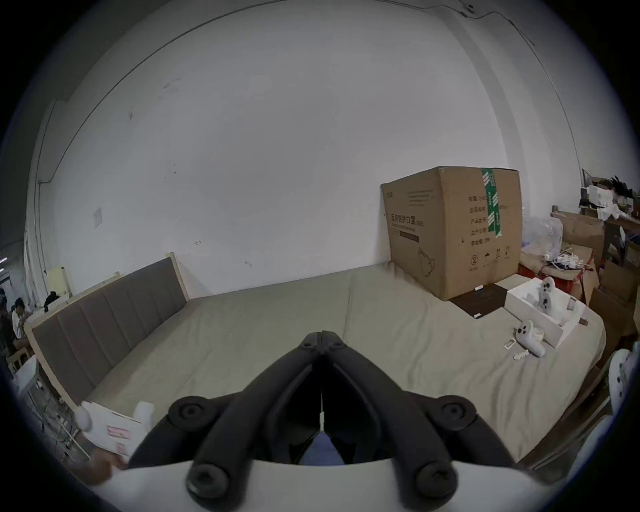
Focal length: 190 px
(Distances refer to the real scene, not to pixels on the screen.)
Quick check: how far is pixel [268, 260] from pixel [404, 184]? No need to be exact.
90 cm
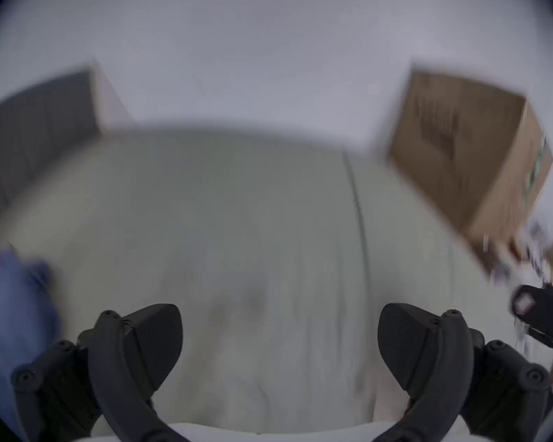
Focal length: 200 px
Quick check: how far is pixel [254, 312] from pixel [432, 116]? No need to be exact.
89 cm
